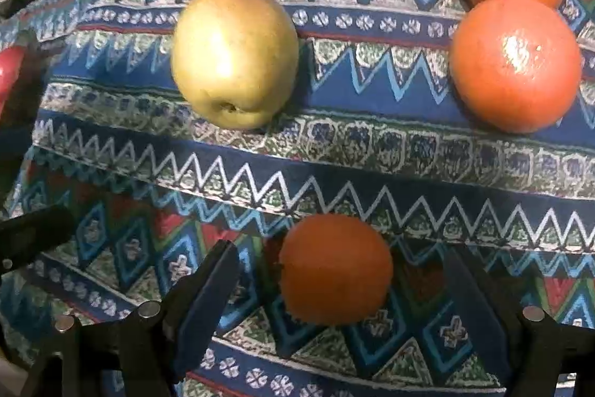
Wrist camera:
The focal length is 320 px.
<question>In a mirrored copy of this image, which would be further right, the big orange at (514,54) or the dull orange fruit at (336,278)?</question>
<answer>The dull orange fruit.</answer>
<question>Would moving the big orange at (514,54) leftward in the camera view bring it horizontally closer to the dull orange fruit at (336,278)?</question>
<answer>Yes.</answer>
